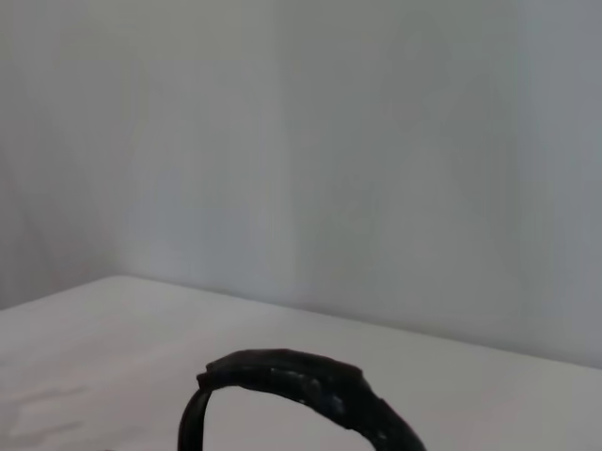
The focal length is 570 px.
What's the depth of the pale wall near (377, 141) in this frame, in cm? Format: JSON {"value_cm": 57.6}
Tell me the distance between the camera and pixel (587, 235). In cm, please. Format: JSON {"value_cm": 46.9}
Is distance camera to pixel (269, 174) smaller than 30 centimetres? Format: JSON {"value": false}
Need to know if pixel (376, 119) is further from the camera than pixel (529, 29). Format: JSON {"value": true}
how far apart pixel (269, 174) and the pale wall near (377, 141)
In cm, please. Format: JSON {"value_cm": 16.6}
Report the point-to-point distance between pixel (302, 308) and pixel (376, 119). In cm, please. Format: JSON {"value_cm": 26.5}
Pixel (71, 192): less than 180 centimetres from camera? Format: JSON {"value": true}
